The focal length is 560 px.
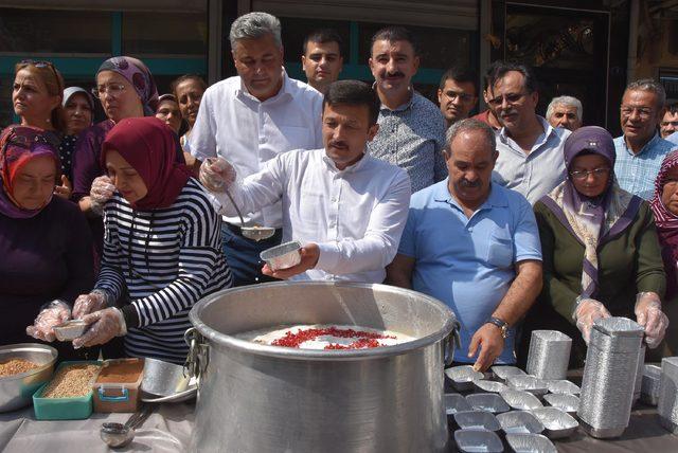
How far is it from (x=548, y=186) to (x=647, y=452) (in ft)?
4.72

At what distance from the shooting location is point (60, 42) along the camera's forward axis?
17.5 ft

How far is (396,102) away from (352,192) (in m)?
0.88

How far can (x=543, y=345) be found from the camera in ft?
5.13

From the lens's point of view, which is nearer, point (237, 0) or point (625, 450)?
point (625, 450)

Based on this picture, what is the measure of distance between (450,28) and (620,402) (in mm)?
5189

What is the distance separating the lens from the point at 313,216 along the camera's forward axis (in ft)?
6.35

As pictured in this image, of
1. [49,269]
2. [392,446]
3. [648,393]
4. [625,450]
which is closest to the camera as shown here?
[392,446]

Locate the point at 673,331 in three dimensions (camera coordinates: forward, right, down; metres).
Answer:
(2.34, 1.39, 0.44)

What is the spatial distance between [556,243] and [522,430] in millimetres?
1055

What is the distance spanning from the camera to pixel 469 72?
309cm

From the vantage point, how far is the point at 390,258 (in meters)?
1.80

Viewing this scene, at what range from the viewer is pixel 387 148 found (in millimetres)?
2568

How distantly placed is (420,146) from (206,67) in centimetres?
352

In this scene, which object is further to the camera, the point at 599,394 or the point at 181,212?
the point at 181,212

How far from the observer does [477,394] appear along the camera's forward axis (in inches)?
56.1

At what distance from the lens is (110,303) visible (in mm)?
1714

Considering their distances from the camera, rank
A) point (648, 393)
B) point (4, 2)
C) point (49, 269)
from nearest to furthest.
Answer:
point (648, 393), point (49, 269), point (4, 2)

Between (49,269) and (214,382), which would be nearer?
(214,382)

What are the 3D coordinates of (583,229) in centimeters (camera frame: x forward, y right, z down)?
(213, 92, 1)

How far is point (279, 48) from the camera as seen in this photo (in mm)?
2184

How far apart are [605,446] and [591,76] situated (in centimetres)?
606

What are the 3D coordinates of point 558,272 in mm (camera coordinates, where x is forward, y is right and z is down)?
(2160, 842, 177)
